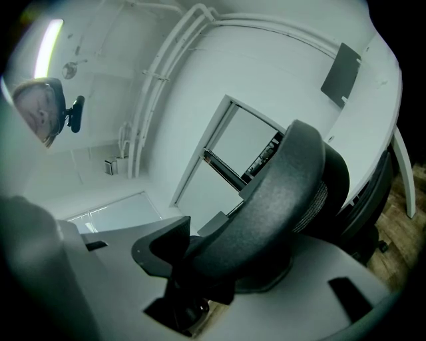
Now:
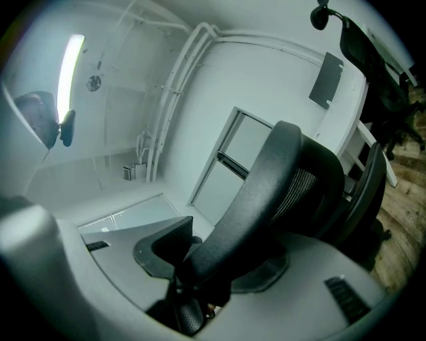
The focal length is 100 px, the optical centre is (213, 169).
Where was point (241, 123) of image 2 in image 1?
[234, 116]
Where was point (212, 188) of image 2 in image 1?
[197, 190]
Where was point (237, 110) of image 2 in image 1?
[230, 101]
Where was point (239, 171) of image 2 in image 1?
[226, 173]
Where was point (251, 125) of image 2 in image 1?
[246, 119]
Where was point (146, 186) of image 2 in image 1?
[128, 183]
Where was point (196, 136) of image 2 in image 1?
[180, 129]
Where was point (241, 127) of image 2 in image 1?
[234, 121]
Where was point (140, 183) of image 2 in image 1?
[122, 179]
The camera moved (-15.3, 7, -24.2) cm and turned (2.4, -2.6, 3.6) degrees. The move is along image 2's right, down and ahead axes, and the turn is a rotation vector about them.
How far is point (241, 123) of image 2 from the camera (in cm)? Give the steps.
In image 1: (234, 116)
Lens distortion: small
Without the rotation = (234, 116) rotated by (-2.4, 2.6, -3.6) degrees = (235, 119)
Parallax in x = 235 - 241 = -6 px, too small to triangulate
Depth: about 136.5 cm
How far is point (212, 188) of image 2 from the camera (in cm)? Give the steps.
In image 1: (197, 190)
Lens distortion: small
Without the rotation = (197, 190) rotated by (-2.4, 2.6, -3.6) degrees = (203, 195)
Parallax in x = 203 - 212 = -9 px, too small to triangulate
Depth: about 182.2 cm
